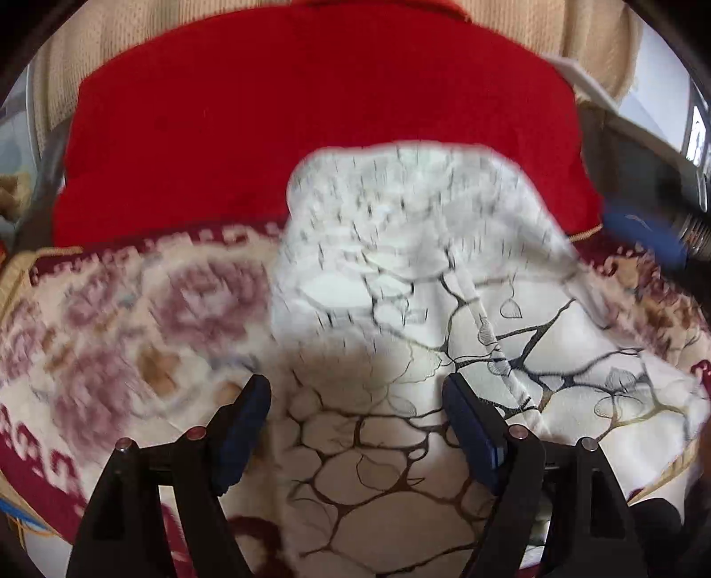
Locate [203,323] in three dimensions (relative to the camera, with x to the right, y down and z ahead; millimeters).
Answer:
(-138, 16, 221)

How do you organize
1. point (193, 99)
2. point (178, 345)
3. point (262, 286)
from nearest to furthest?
1. point (178, 345)
2. point (262, 286)
3. point (193, 99)

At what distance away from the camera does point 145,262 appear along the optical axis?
27.7 centimetres

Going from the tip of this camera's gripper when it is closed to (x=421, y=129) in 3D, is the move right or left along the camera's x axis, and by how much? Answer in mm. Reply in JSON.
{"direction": "right", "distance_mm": 118}

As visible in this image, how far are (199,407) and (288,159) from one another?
38.2cm

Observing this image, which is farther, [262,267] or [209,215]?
[209,215]

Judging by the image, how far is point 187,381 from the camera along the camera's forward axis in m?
0.180

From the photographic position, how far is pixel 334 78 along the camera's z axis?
35.5 centimetres

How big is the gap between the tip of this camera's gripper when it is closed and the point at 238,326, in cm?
14.2

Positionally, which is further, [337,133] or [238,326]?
[337,133]

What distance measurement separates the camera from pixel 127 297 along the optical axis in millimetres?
234

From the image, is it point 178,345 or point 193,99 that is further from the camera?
point 193,99

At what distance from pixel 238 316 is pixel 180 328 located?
59mm

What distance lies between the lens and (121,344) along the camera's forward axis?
19.0 centimetres

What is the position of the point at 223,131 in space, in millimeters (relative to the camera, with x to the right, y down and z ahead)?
(-227, -301, 360)

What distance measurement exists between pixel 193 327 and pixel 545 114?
0.777 m

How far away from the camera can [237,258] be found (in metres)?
0.289

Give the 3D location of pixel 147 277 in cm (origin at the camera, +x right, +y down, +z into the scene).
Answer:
(-24.6, -3.3, 25.4)

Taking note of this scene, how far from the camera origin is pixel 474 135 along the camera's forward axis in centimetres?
39.9

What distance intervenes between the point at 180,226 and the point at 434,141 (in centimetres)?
44.4

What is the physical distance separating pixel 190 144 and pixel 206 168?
6.6 cm

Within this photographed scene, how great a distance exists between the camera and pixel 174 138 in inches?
13.64

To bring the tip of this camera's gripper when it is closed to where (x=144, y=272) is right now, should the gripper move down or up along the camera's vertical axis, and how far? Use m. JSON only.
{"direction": "up", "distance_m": 0.076}

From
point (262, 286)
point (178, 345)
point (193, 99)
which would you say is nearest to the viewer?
point (178, 345)

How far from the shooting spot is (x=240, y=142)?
14.56 inches

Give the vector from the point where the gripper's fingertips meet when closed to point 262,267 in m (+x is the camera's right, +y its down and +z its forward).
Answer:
(-0.099, -0.075, 0.150)

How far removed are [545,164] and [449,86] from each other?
0.263 meters
